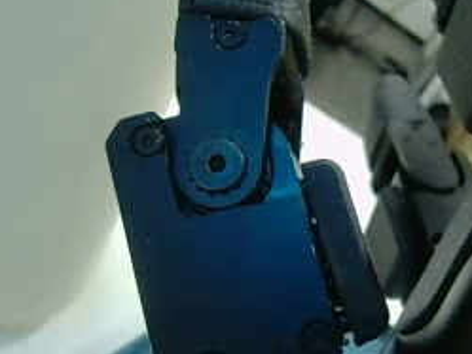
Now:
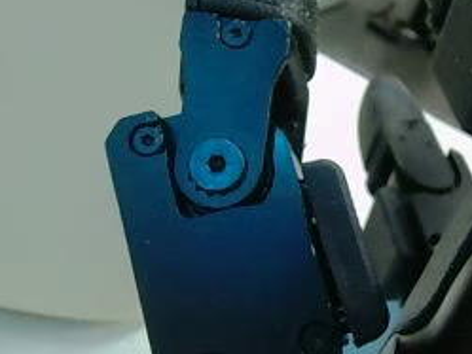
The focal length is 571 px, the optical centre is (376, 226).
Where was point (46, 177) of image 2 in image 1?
out of view
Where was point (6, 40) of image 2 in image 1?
out of view
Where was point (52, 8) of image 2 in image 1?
out of view
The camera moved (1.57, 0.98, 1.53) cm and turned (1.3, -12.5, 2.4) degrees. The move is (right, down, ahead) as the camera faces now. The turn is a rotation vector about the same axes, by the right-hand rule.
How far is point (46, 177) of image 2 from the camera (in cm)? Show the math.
In image 1: out of view, so can't triangulate
Depth by eye ≈ 18.6 cm
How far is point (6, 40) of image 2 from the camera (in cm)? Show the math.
In image 1: out of view, so can't triangulate
Depth by eye ≈ 15.8 cm
